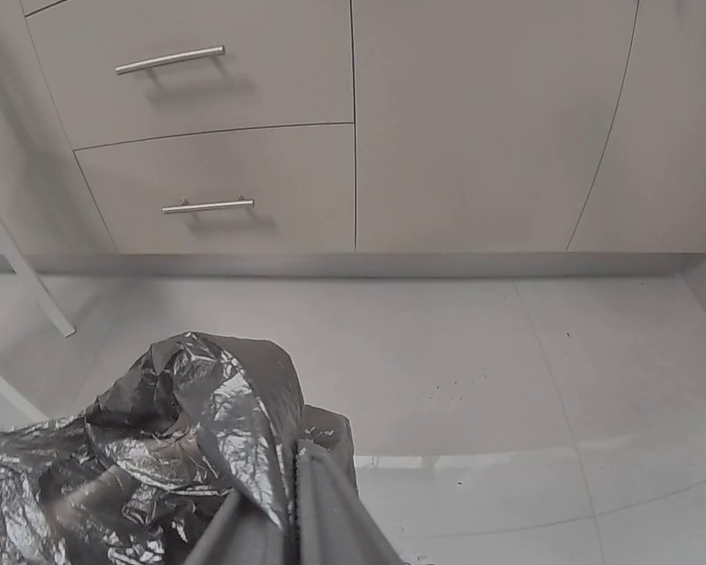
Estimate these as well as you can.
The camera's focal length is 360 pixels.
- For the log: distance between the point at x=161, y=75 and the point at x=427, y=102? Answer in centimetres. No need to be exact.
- approximately 35 centimeters
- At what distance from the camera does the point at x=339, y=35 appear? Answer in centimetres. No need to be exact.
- approximately 37 centimeters
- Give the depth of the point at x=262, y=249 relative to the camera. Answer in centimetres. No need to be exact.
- approximately 60 centimeters
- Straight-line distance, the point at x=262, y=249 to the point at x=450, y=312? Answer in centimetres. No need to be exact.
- approximately 36 centimeters
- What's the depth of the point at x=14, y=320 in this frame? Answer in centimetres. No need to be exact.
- approximately 60 centimeters
